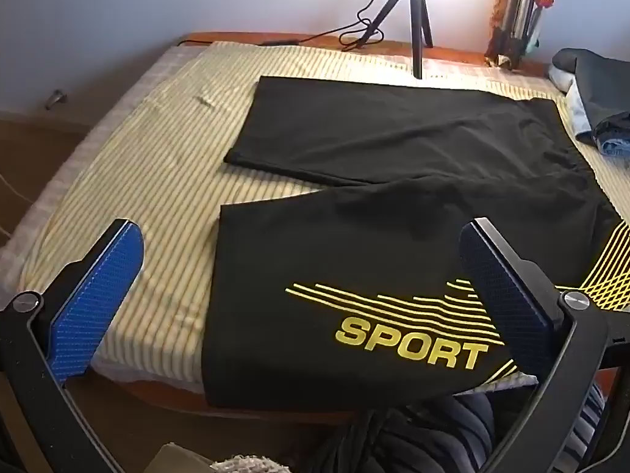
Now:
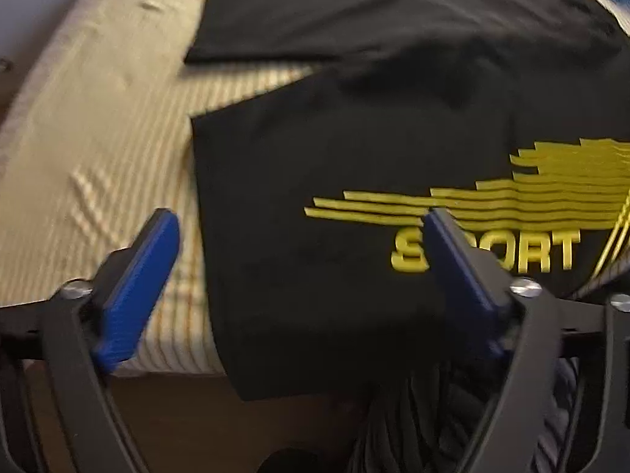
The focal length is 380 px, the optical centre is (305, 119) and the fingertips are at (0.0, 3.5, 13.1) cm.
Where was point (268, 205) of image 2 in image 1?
[262, 279]
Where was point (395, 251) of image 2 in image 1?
[340, 329]
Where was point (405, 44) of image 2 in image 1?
[393, 183]
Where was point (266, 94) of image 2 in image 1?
[280, 200]
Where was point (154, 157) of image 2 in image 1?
[188, 226]
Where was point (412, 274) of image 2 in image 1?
[349, 346]
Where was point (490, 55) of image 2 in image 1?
[458, 202]
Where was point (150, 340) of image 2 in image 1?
[156, 349]
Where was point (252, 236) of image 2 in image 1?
[246, 296]
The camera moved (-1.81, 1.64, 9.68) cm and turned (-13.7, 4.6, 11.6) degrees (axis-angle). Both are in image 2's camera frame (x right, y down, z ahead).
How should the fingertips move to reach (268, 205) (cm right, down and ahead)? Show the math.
Same point in image 1: (262, 279)
Lens distortion: too large to triangulate
Depth by eye ≈ 21.8 cm
Right of the camera = (x - centre x) · depth / focal length = (268 - 305) · 21.8 / 380 = -2.1 cm
Down from the camera = (y - centre y) · depth / focal length = (205 - 119) · 21.8 / 380 = 4.9 cm
From the fingertips = (right, down, depth) - fingertips = (-2.1, 4.9, 21.8) - (0.0, 3.5, 13.1) = (-2.1, 1.4, 8.7) cm
If I closed now, would that point be between the fingertips? no
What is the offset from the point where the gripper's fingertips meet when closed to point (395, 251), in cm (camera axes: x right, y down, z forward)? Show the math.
Same point in image 1: (340, 329)
Lens distortion: too large to triangulate
Depth by eye ≈ 19.4 cm
Right of the camera ≈ 4.9 cm
Down from the camera ≈ 7.1 cm
From the fingertips = (right, down, depth) - fingertips = (4.9, 7.1, 19.4) - (0.0, 3.5, 13.1) = (4.9, 3.6, 6.3) cm
If I closed now, would that point be between the fingertips? no
